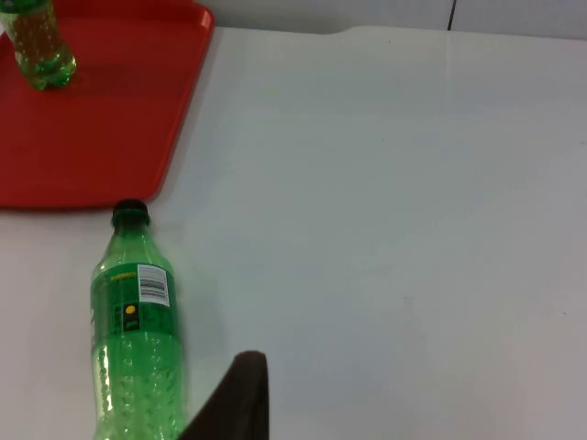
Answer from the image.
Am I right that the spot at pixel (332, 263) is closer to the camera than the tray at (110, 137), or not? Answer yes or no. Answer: Yes.
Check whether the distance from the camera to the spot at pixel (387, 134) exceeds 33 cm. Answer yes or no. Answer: Yes.
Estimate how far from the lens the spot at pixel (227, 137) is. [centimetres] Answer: Approximately 58.3 cm.
